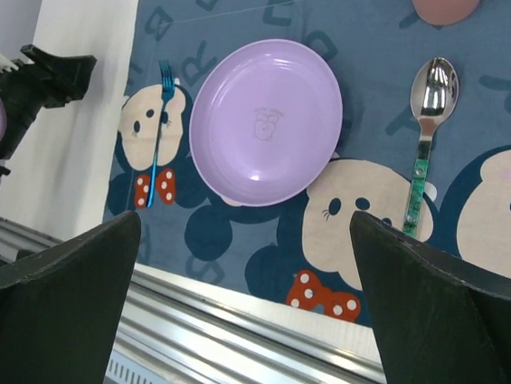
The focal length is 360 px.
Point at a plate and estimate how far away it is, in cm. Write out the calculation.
Pixel: (266, 121)
Edge pixels: (206, 182), (325, 62)
Apparent size = sqrt((325 - 206)^2 + (182 - 62)^2) = 169 px
Real size ≈ 19.8 cm
Depth = focal length * real size / apparent size = 360 * 19.8 / 169 = 42.2 cm
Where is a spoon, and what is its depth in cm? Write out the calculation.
Pixel: (435, 87)
Edge pixels: (407, 200), (443, 58)
Apparent size = sqrt((443 - 407)^2 + (200 - 58)^2) = 146 px
Real size ≈ 13.9 cm
Depth = focal length * real size / apparent size = 360 * 13.9 / 146 = 34.3 cm
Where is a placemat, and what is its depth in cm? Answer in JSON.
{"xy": [284, 253], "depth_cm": 40.3}
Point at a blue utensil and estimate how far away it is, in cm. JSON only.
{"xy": [167, 82], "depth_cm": 52.5}
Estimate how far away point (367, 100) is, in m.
0.383
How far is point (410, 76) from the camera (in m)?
0.365
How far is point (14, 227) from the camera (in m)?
0.669
